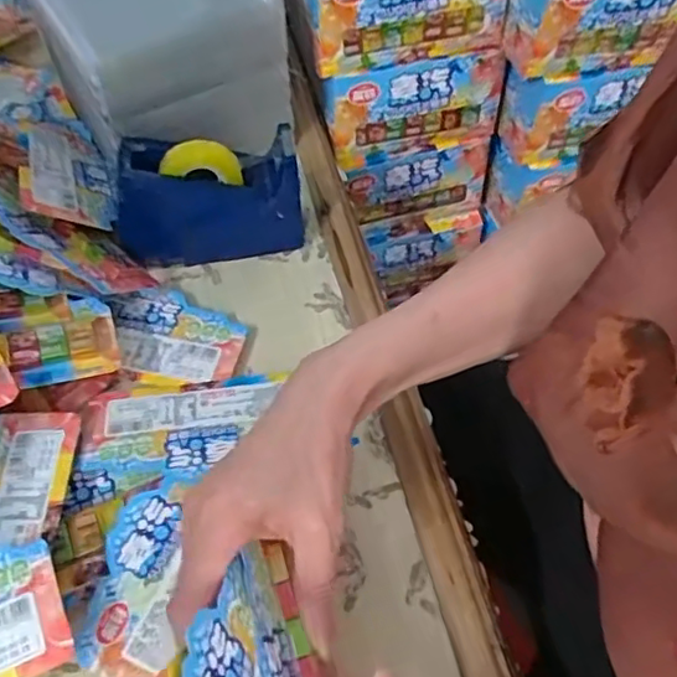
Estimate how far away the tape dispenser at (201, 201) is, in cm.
50.8
